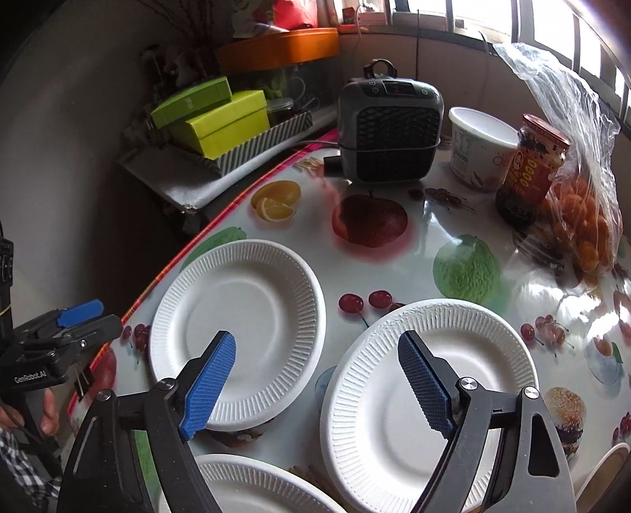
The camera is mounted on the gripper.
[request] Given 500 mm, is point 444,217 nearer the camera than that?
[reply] yes
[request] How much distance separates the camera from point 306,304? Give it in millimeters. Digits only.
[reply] 185
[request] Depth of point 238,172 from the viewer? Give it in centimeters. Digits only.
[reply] 37.4
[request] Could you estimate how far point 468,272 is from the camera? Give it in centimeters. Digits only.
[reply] 19.9
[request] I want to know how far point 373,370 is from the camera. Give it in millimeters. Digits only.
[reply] 153
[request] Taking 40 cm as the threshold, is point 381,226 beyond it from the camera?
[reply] no
